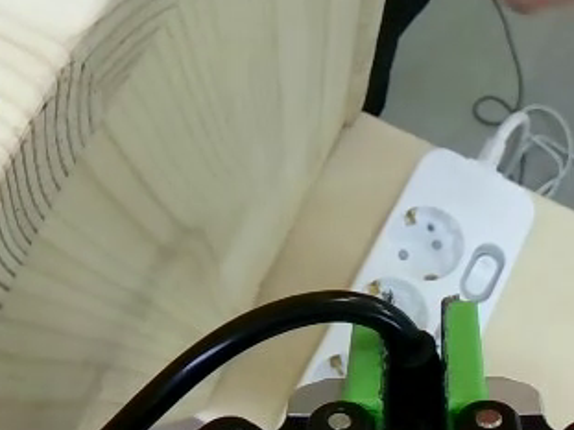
Q: Tell which is farther away: the point at (65,358) or the point at (126,120).
A: the point at (65,358)
Q: What's the range from the camera to the point at (37,259)? I need it in millimetres.
A: 102 mm
Q: If you stretched a string from the point at (495,65) straight to the point at (235,412), how long would it be? I need it in millimetres.
A: 1237 mm
Q: What's the depth of the point at (235,412) in this frame? I need it in millimetres.
A: 347 mm
Q: What is the distance between the camera and the point at (473,259)? I need it in millimetres.
A: 329 mm
